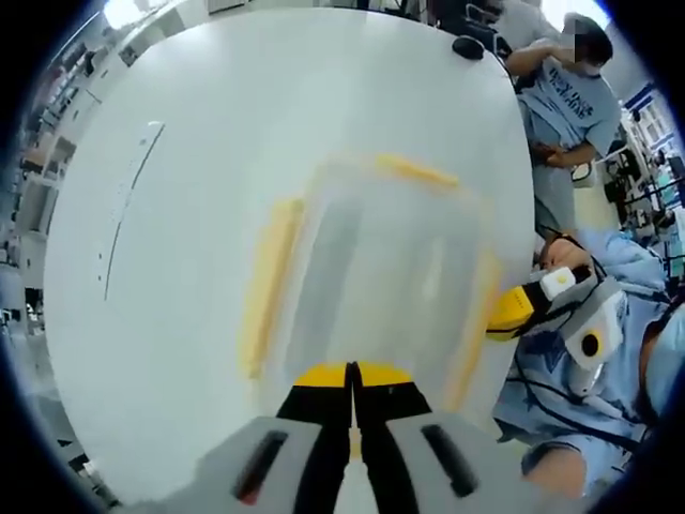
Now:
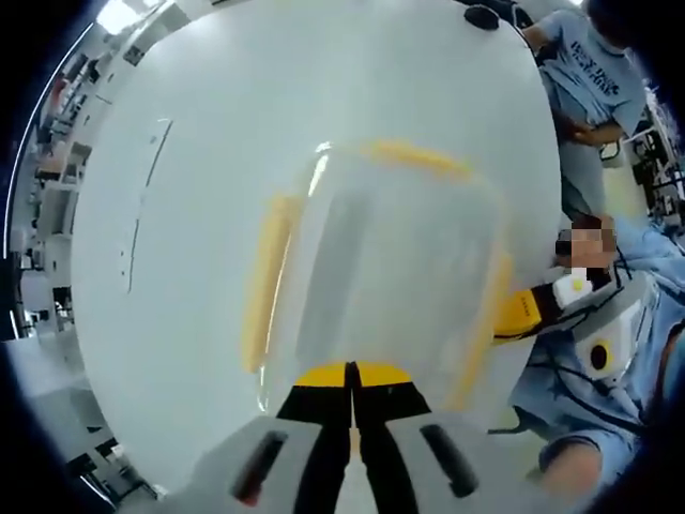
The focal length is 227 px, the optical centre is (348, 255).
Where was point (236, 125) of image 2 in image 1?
[230, 134]
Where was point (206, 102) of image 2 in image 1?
[201, 108]
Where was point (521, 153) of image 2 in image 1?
[500, 174]
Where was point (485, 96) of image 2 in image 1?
[468, 123]
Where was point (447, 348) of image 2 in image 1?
[438, 357]
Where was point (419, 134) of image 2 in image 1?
[408, 155]
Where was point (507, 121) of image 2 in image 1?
[488, 145]
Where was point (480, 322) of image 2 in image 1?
[467, 331]
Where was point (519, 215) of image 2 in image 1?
[499, 230]
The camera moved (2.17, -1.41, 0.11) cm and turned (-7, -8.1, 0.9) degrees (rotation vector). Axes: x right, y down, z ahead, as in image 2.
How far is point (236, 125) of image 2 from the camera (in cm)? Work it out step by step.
Match in image 1: (230, 134)
Lens distortion: too large to triangulate
Depth by eye: about 21.6 cm
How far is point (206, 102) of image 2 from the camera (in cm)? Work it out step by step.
Match in image 1: (201, 108)
Lens distortion: too large to triangulate
Depth by eye: about 22.5 cm
